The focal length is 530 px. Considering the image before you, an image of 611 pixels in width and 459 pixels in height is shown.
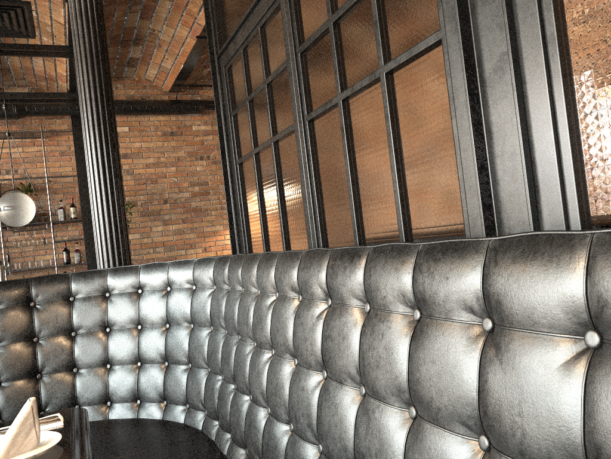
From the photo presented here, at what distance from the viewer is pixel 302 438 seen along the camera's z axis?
52.7 inches

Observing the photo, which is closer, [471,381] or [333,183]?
[471,381]

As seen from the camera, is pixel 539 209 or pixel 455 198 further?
pixel 455 198

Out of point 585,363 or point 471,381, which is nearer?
point 585,363

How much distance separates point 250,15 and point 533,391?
8.50ft

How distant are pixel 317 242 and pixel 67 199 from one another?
19.1ft

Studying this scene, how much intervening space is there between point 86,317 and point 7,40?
14.5 ft

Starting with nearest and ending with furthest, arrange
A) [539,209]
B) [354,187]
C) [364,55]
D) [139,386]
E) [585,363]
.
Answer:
[585,363]
[539,209]
[364,55]
[354,187]
[139,386]

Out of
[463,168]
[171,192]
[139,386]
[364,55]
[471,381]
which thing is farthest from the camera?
[171,192]

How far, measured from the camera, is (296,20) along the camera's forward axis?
2345mm

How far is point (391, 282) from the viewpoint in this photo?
103 cm

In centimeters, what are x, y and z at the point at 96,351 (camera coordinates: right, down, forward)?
(-102, 59, 258)

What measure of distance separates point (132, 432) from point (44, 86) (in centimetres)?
615

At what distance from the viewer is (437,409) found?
2.84 feet

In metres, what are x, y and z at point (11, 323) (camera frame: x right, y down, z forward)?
(-1.41, 0.45, 2.54)

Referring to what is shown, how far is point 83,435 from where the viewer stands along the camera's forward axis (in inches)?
60.9

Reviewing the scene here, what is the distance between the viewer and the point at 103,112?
3202mm

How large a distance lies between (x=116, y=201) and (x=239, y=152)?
0.80 m

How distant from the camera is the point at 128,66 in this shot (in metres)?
6.78

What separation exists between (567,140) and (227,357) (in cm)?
138

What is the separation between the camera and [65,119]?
7194 mm

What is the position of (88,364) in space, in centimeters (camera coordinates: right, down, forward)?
(-106, 66, 257)

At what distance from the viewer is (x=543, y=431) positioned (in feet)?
2.20
